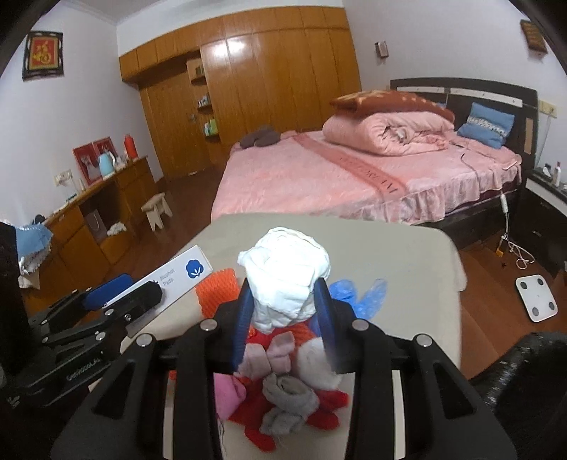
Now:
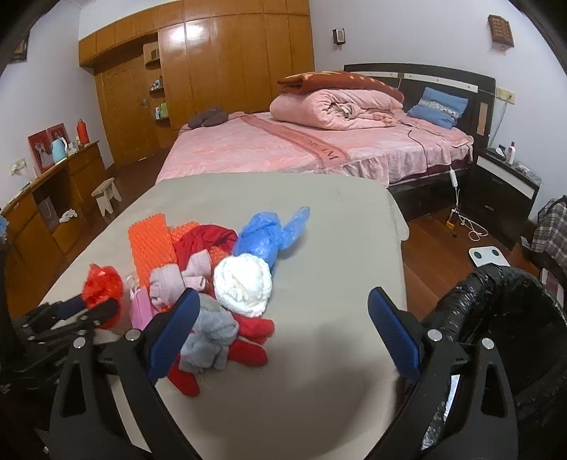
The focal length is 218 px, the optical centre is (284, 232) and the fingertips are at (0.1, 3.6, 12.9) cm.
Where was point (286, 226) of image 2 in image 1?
[363, 300]
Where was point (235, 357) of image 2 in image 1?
[311, 422]
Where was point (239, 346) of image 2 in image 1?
[315, 414]
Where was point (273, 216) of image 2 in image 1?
[350, 286]
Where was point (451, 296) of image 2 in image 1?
[494, 372]
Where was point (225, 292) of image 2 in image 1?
[308, 373]
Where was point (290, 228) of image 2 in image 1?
[367, 303]
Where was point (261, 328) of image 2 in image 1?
[337, 400]
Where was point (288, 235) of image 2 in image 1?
[366, 310]
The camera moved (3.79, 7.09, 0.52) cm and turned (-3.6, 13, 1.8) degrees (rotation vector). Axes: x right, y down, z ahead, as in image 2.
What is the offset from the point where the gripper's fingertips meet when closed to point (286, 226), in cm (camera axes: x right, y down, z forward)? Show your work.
In image 1: (363, 300)
Lens distortion: too large to triangulate
Depth by eye ≈ 25.0 cm
Right of the camera = (x − centre x) × depth / focal length = (286 − 284) × 25.0 / 218 = 0.2 cm
Down from the camera = (y − centre y) × depth / focal length = (226 − 232) × 25.0 / 218 = -0.7 cm
Offset = (right, down, depth) − fingertips = (0.2, -0.7, 25.0) − (0.1, 3.6, 12.9) = (0.1, -4.3, 12.1) cm
Would the fingertips close on that exact spot? no
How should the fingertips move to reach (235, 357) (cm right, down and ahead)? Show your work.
In image 1: (311, 422)
Lens distortion: too large to triangulate
Depth by eye ≈ 15.9 cm
Right of the camera ≈ -4.2 cm
Down from the camera ≈ 10.6 cm
Offset = (right, down, depth) − fingertips = (-4.2, 10.6, 15.9) − (0.1, 3.6, 12.9) = (-4.3, 7.0, 3.0) cm
Would the fingertips close on that exact spot? no
